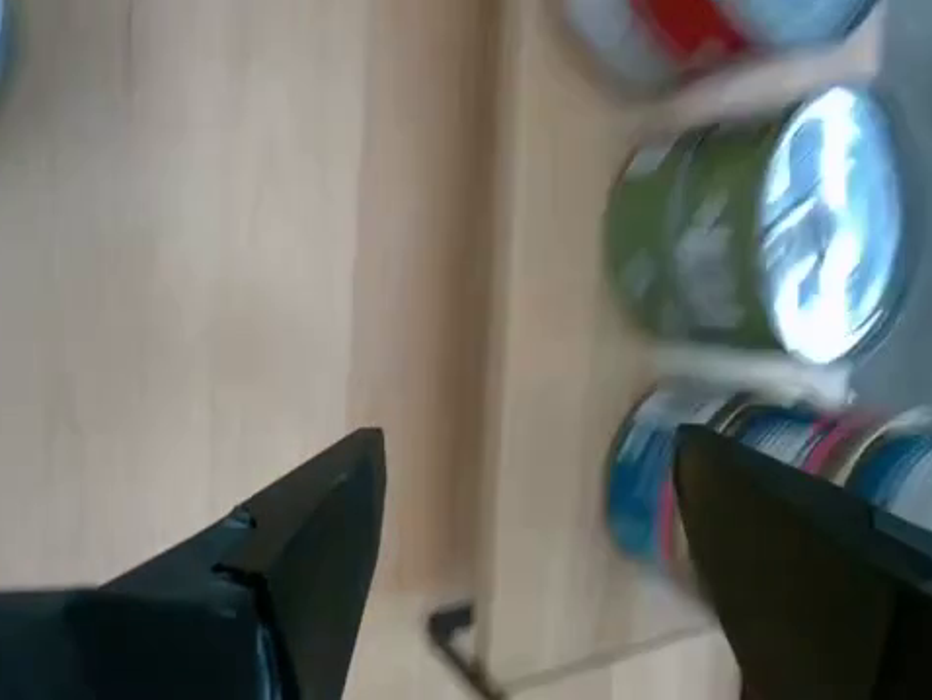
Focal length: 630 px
Looking down the gripper's axis, how far ahead of the tips is the green-label tin at [763, 231]? (in cm)
8 cm
Lateral offset, tool tip to the green-label tin at [763, 231]? (in cm)
7 cm right
